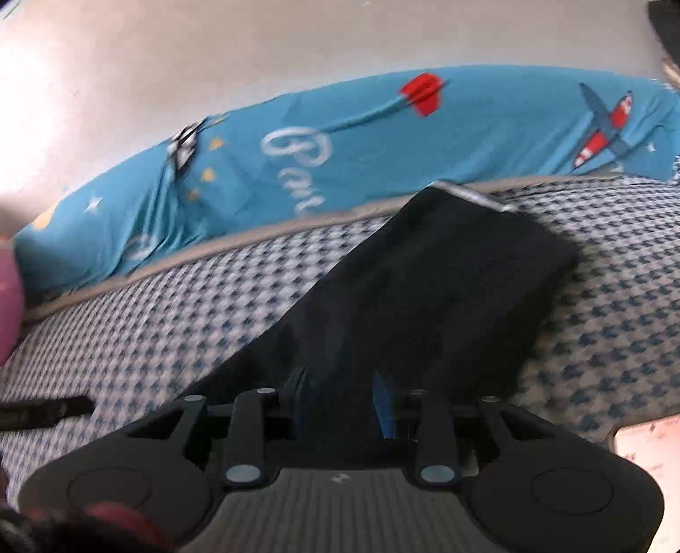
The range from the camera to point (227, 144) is 40.3 centimetres.
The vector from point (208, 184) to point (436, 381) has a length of 38.0 centimetres.
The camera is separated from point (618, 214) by 30.0 centimetres.
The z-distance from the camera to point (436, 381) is 20.6 centimetres.
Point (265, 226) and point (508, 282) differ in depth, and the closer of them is point (508, 282).
